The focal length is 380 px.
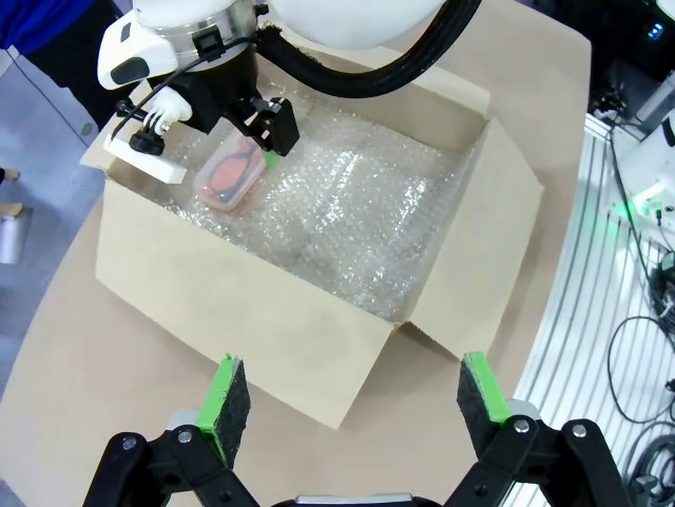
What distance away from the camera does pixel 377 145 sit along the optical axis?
1.552ft

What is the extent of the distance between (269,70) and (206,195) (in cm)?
20.2

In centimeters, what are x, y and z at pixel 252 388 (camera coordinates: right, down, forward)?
(-9.2, 14.0, 39.3)

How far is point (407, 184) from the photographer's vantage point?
0.455m

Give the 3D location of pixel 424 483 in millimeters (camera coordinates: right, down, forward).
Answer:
(95, 242, 358)

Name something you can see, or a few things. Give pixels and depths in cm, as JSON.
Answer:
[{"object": "pink case", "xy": [230, 174], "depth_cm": 43.7}, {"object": "box", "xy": [211, 295], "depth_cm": 35.6}, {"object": "bubble wrap", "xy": [359, 211], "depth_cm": 44.3}]

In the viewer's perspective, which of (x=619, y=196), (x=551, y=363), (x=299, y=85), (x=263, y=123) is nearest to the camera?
(x=263, y=123)

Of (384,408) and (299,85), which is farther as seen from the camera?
(299,85)

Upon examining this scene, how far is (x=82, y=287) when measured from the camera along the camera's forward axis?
0.427 metres

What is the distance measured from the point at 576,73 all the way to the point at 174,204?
0.703 metres

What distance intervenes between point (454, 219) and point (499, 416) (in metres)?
0.254

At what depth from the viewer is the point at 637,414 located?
0.498 meters

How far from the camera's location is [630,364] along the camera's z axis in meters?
0.529

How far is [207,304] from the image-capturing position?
0.361 m

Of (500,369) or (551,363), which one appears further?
(551,363)

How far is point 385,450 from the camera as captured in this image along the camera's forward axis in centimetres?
37.1

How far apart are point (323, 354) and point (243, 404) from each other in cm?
20.8

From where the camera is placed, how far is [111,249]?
0.387 meters
